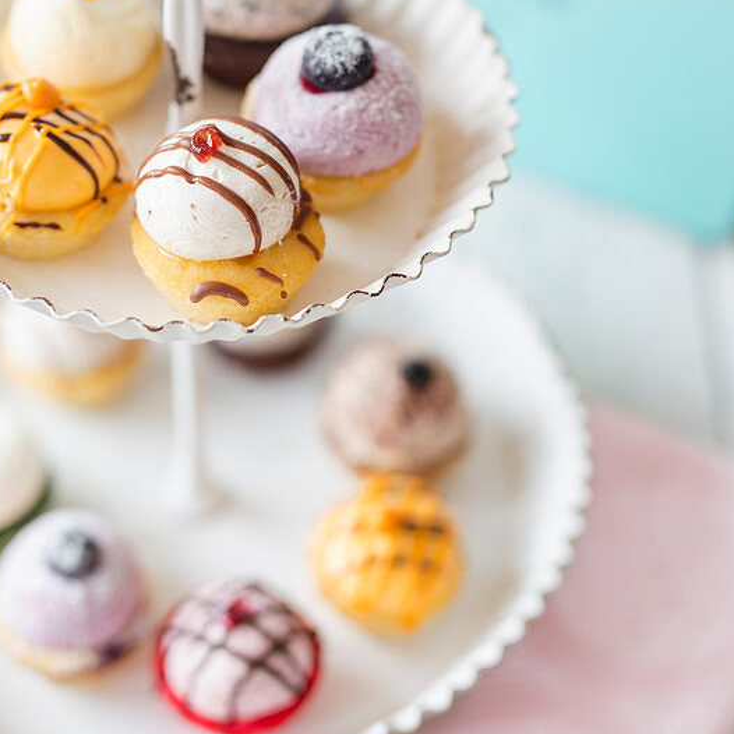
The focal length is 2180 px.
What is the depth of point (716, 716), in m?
0.700
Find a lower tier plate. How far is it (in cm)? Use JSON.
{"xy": [226, 543], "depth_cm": 74.3}
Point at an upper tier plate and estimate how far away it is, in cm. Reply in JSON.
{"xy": [106, 271], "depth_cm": 60.7}
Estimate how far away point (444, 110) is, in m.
0.646
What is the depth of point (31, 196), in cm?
59.0
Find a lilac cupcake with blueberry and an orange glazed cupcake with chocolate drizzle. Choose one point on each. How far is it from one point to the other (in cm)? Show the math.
Lilac cupcake with blueberry: pixel (342, 110), depth ≈ 59.6 cm
Orange glazed cupcake with chocolate drizzle: pixel (36, 170), depth ≈ 58.8 cm
Gap in the image plane ≈ 8.4 cm
Depth gap = 59.6 - 58.8 = 0.8 cm
Total distance = √(gap in the image plane² + depth gap²) = √(8.4² + 0.8²) = 8.4 cm
